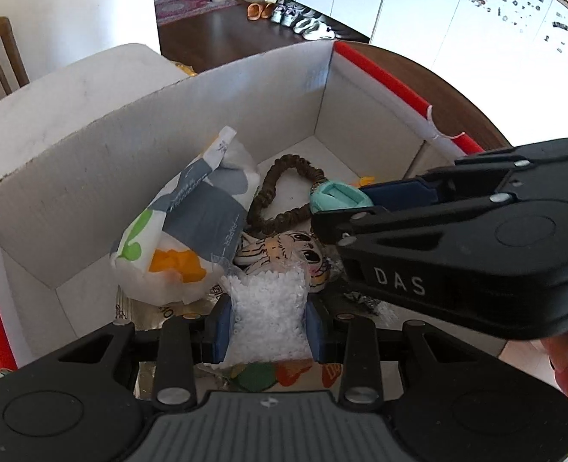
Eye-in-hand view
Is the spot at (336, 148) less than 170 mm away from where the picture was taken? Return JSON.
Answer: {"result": false}
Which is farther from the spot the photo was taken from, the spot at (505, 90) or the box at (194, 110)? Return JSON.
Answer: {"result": "spot at (505, 90)"}
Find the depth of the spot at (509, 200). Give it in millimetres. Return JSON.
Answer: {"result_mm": 89}
